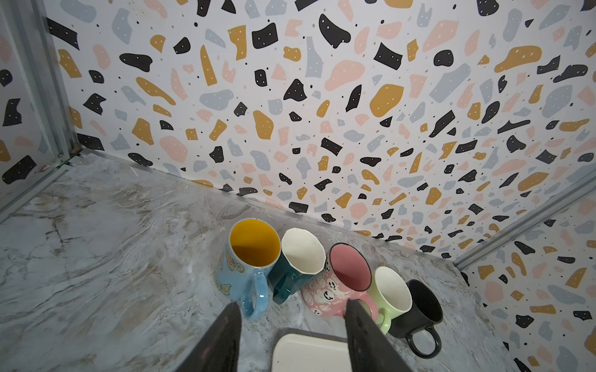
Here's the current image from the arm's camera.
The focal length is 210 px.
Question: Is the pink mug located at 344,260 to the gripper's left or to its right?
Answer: right

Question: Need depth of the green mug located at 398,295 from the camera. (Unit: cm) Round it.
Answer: 42

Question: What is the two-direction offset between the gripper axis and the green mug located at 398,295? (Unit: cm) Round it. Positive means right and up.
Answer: [21, -27]

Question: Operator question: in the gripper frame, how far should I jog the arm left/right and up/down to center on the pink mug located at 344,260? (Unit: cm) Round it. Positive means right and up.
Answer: [10, -20]

